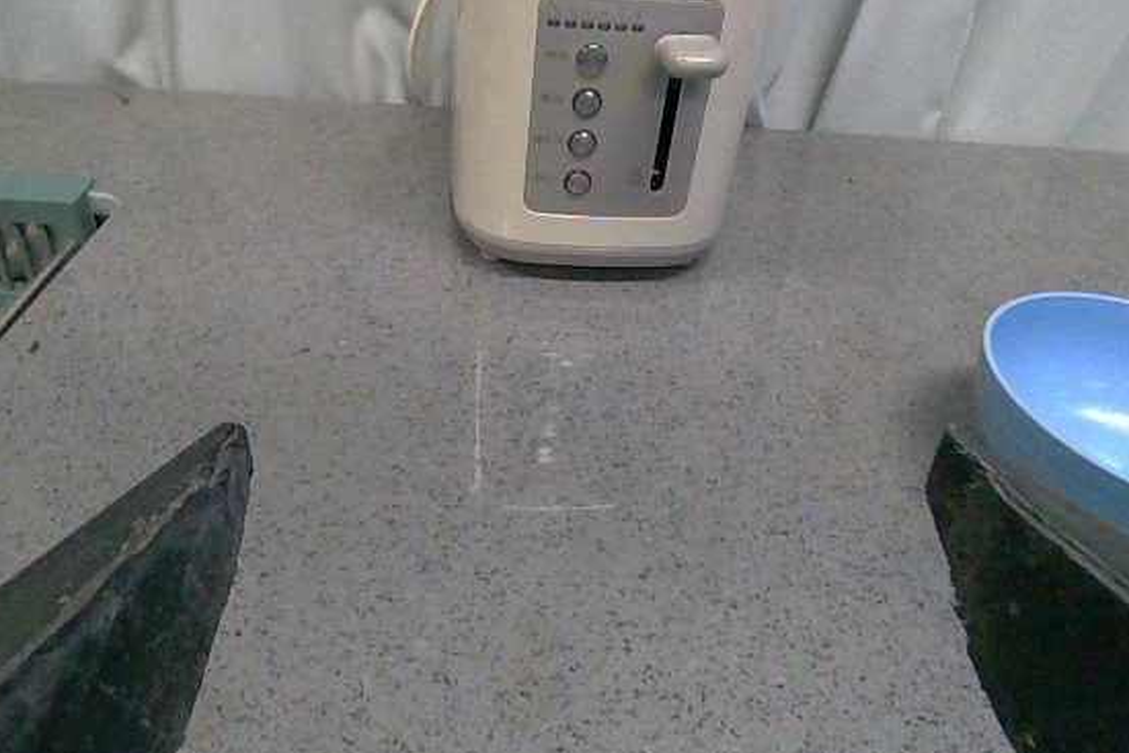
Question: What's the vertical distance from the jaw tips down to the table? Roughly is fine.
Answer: The drop is 17 centimeters.

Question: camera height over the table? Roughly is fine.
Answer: The camera is at 24 centimeters.

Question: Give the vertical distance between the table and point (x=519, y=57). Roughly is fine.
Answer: It's 13 centimeters up.

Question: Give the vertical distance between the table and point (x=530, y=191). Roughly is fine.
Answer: It's 6 centimeters up.

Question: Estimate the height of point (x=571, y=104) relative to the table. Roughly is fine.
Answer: Its height is 11 centimeters.

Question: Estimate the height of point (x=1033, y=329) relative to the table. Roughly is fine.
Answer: Its height is 5 centimeters.

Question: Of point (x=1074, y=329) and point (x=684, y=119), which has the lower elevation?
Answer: It's point (x=1074, y=329).

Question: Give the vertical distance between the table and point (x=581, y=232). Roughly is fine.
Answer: It's 4 centimeters up.

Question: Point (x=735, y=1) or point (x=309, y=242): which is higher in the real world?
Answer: It's point (x=735, y=1).

